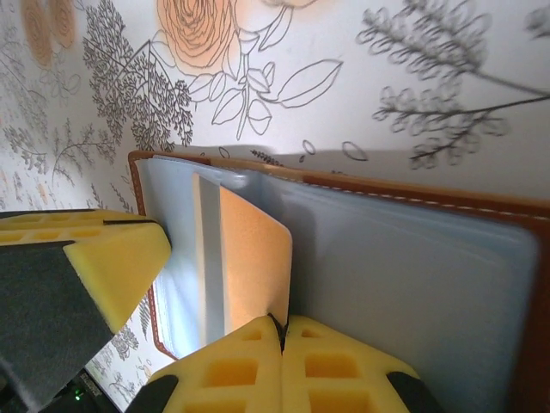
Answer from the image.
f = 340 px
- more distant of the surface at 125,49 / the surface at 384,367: the surface at 125,49
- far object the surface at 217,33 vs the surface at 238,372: the surface at 217,33
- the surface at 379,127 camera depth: 75 millimetres
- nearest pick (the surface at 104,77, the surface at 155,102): the surface at 155,102
